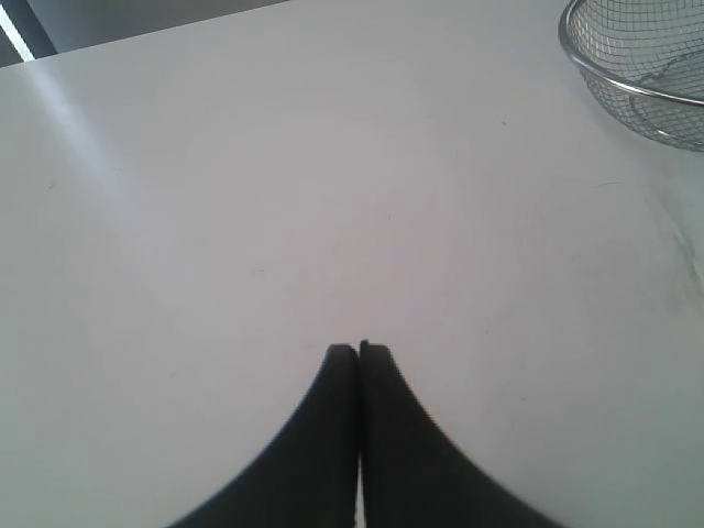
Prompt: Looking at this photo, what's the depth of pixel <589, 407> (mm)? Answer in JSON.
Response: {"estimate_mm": 225}

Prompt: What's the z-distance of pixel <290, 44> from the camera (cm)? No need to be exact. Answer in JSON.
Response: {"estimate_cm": 57}

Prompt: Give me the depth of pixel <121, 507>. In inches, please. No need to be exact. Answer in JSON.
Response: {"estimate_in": 9}

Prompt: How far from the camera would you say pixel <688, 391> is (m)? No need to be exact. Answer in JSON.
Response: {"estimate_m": 0.22}

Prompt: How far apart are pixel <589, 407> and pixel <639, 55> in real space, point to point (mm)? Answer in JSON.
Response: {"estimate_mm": 291}

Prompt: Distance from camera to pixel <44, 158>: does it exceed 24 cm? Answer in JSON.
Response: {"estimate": true}

